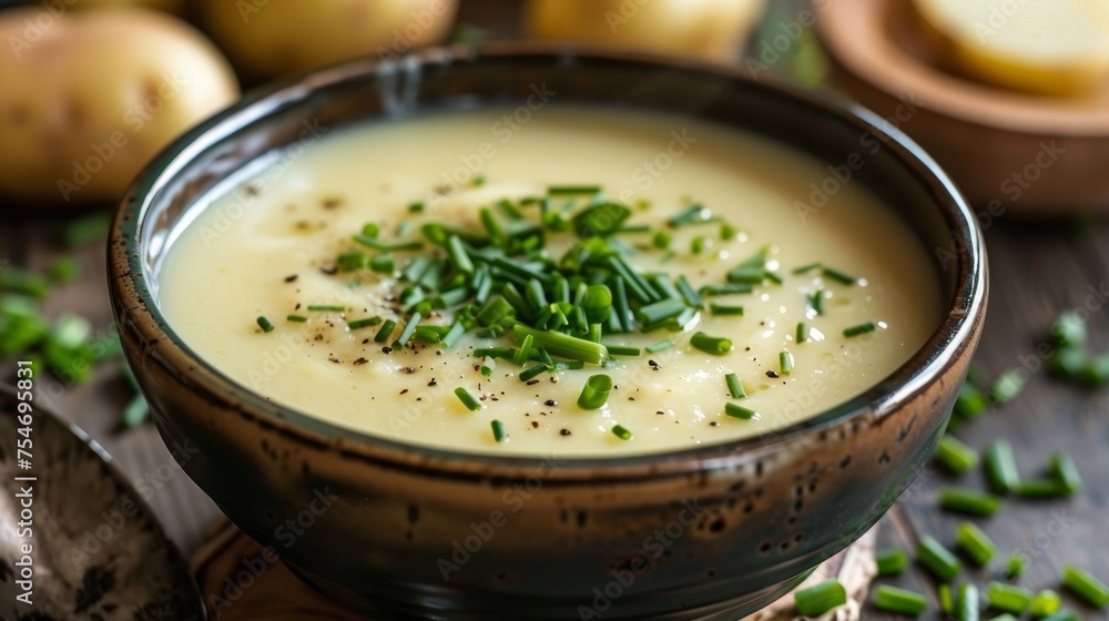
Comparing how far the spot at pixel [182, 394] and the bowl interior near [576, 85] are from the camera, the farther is the bowl interior near [576, 85].
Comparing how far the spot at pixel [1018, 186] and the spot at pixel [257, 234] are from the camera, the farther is the spot at pixel [1018, 186].
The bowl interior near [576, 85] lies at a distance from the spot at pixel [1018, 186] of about 0.10 m.
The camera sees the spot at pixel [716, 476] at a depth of 0.24 m.
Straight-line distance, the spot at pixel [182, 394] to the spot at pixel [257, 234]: 0.06 m.
